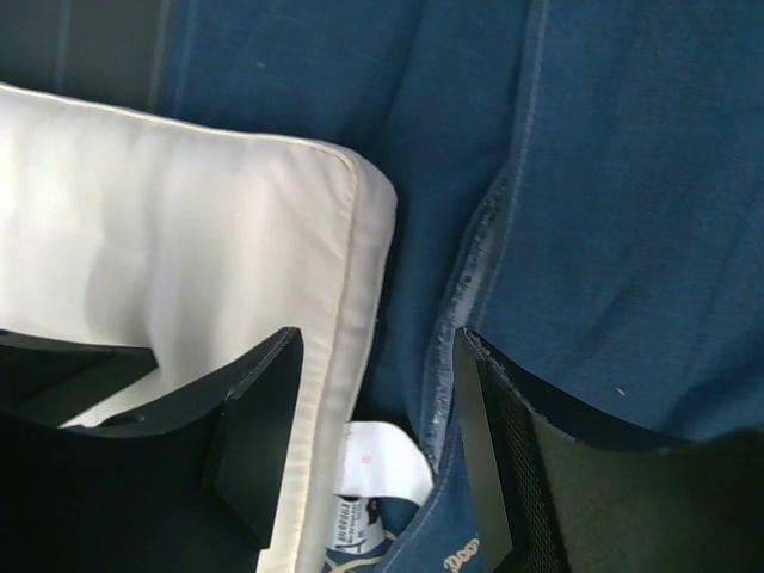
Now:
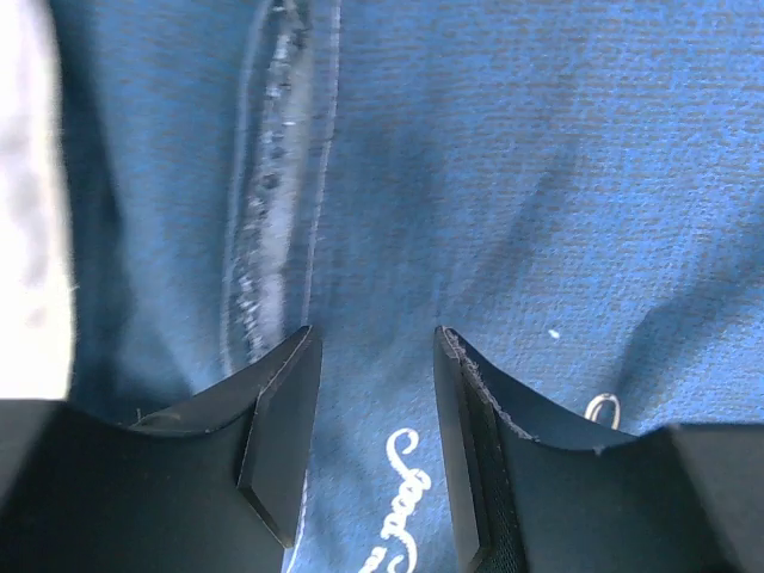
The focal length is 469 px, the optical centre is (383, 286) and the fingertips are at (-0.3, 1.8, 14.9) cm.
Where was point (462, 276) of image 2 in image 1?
[564, 345]
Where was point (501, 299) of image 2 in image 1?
[587, 362]
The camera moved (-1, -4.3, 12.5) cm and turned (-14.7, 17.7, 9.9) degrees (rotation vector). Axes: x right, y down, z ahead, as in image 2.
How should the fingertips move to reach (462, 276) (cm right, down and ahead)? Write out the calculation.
In image 1: (564, 345)
Lens distortion: small
With the camera's turn undone = (564, 345) rotated by (14.7, -17.7, -9.9) degrees = (408, 206)
Shift in y = 206 - 276 = -70 px
Pixels from centre = 206 - 286 = -80 px
Depth = (focal length * move down - pixels from centre * move ahead) / shift = (469 * (-4.3) - (-80) * 12.5) / (-70) = (-2016.7 - (-1000)) / (-70) = -1016.7 / (-70) = 14.5 cm
Right of the camera = (x - centre x) * depth / focal length = (462 - 383) * 14.5 / 469 = 2.4 cm
Down from the camera = (y - centre y) * depth / focal length = (276 - 286) * 14.5 / 469 = -0.3 cm
From the fingertips = (right, down, depth) - fingertips = (2.4, -0.3, 14.5) - (-0.3, 1.8, 14.9) = (2.7, -2.1, -0.4) cm
Between the fingers? maybe
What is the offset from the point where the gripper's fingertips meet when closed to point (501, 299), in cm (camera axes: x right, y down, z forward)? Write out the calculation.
In image 1: (587, 362)
Lens distortion: small
With the camera's turn undone = (587, 362) rotated by (14.7, -17.7, -9.9) degrees = (430, 218)
Shift in y = 218 - 299 = -81 px
Pixels from centre = 218 - 286 = -68 px
Depth = (focal length * move down - pixels from centre * move ahead) / shift = (469 * (-4.3) - (-68) * 12.5) / (-81) = (-2016.7 - (-850)) / (-81) = -1166.7 / (-81) = 14.4 cm
Right of the camera = (x - centre x) * depth / focal length = (501 - 383) * 14.4 / 469 = 3.6 cm
Down from the camera = (y - centre y) * depth / focal length = (299 - 286) * 14.4 / 469 = 0.4 cm
From the fingertips = (right, down, depth) - fingertips = (3.6, 0.4, 14.4) - (-0.3, 1.8, 14.9) = (3.9, -1.4, -0.5) cm
Between the fingers? maybe
